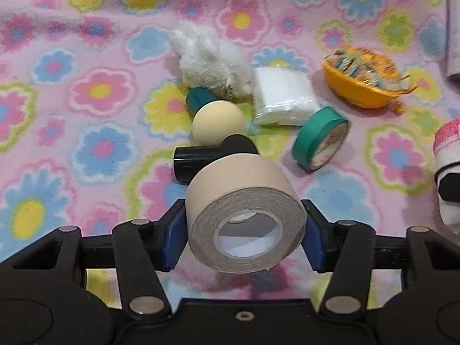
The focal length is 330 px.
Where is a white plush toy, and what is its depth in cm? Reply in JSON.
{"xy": [212, 63], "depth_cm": 25.7}
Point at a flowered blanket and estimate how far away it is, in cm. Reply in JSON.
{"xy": [36, 111], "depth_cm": 23.8}
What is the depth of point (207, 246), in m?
0.125
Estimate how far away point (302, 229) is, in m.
0.128
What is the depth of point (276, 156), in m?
0.258
